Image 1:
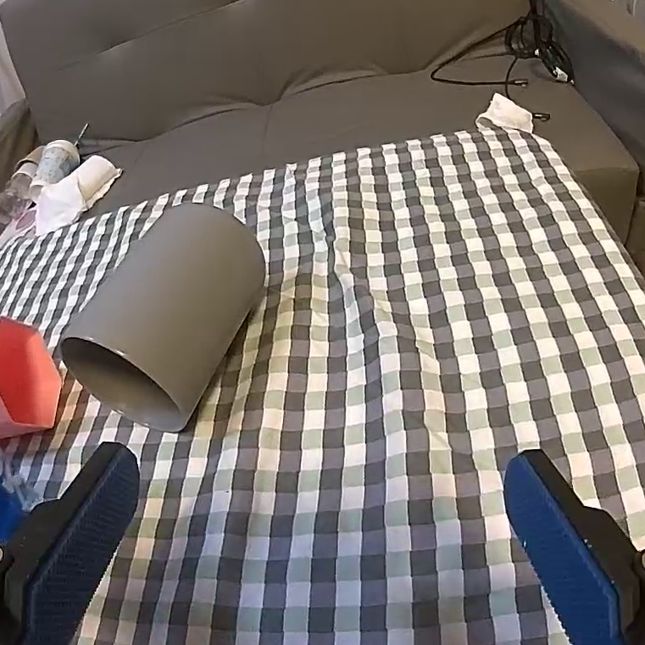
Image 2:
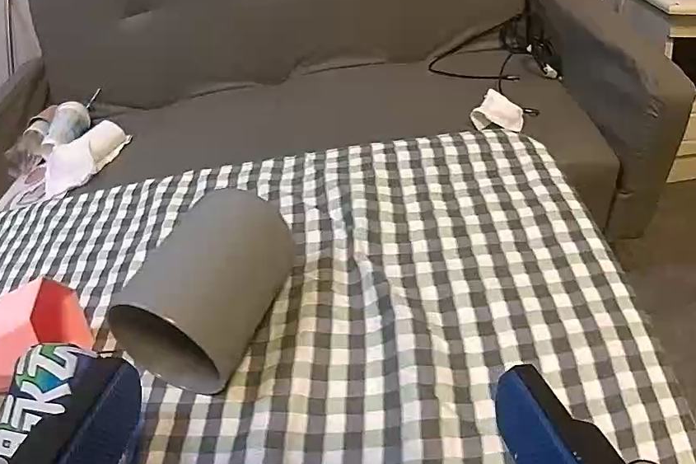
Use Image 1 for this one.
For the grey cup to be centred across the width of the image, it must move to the right.
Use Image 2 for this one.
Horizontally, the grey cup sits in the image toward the left.
